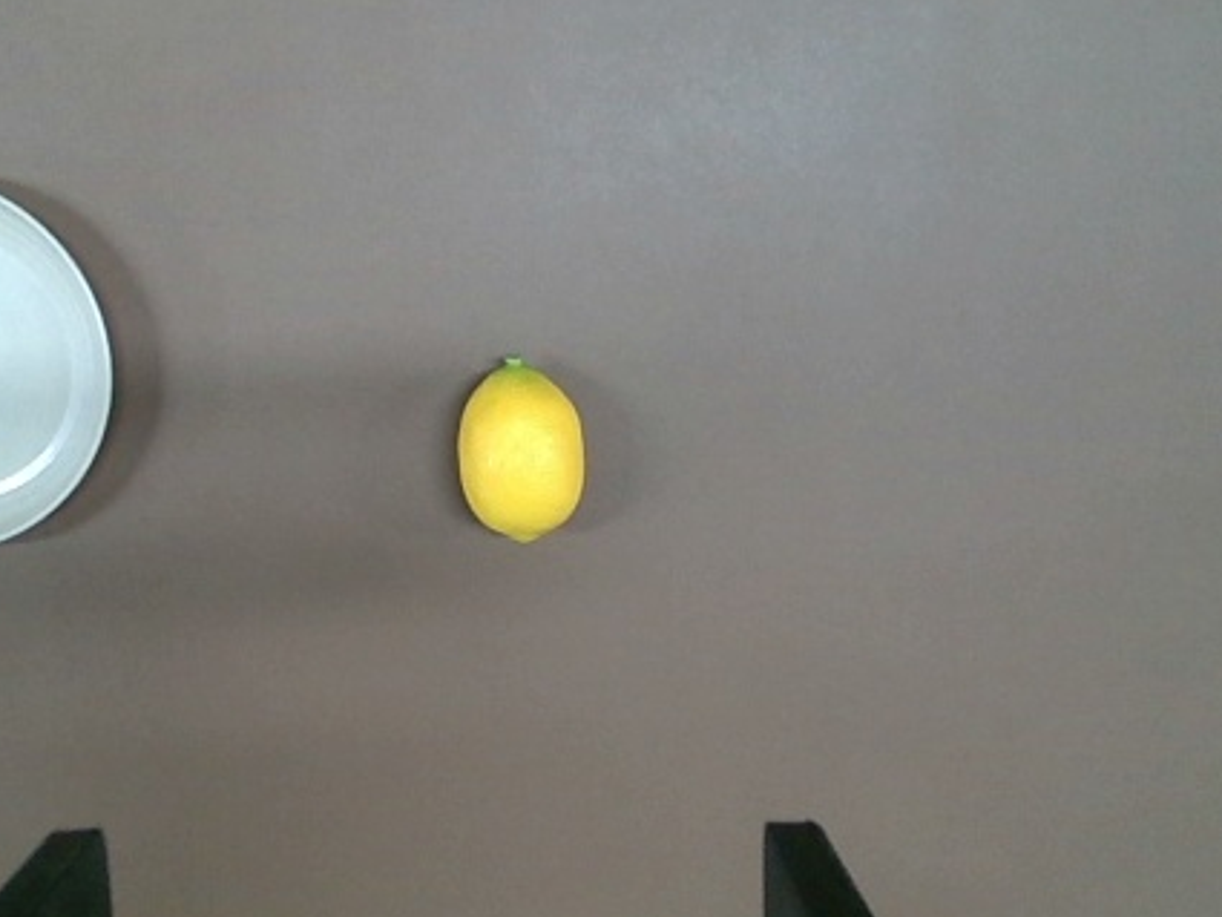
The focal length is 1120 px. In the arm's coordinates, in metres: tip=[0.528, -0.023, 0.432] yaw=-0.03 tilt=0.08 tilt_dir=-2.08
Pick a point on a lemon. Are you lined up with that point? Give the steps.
Lemon: pixel (521, 429)
Where the gripper would land: (509, 414)
Gap right in the picture ≈ 0.006 m
Gap up in the picture ≈ -0.007 m
Picture right, in the arm's axes = (cos(yaw), sin(yaw)) = (cos(-0.03), sin(-0.03)) = (1.000, -0.030)
Picture up, in the arm's axes = (-sin(yaw), cos(yaw)) = (0.030, 1.000)
Move = gap right · picture right + gap up · picture up = 0.006 · (1.000, -0.030) + (-0.007) · (0.030, 1.000) = (0.006, -0.007) m
Goal = tip + move = (0.528, -0.023) + (0.006, -0.007) = (0.534, -0.030) m
Length of the move = √(0.006² + (-0.007)²) = 0.009 m
Lined up (within 0.02 m)? 0.009 < 0.02, so yes
